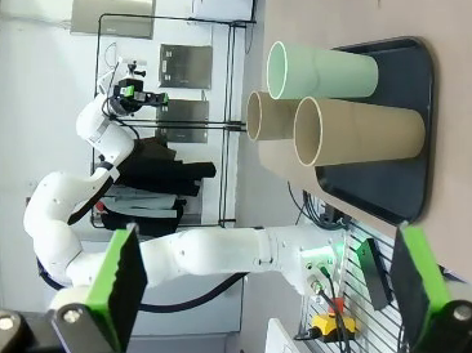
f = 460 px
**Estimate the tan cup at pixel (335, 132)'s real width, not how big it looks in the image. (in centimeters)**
7.1 cm wide.

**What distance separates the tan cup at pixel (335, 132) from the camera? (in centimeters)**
52.9 cm or so.

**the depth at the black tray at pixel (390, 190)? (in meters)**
I'd say 0.649 m.

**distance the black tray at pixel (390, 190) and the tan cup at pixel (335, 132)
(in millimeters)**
Estimated: 186 mm.

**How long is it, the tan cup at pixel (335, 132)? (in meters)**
It measures roughly 0.174 m.

